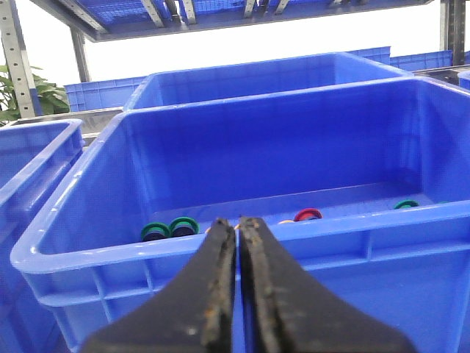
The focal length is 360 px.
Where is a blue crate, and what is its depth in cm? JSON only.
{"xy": [221, 82], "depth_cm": 78.6}
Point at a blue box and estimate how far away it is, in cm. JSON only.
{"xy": [89, 95], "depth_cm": 144.5}
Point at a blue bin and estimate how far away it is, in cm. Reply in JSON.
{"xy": [348, 151], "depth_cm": 53.5}
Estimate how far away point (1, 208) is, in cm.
27.2
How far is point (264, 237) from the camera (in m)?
0.097
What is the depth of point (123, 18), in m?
1.703
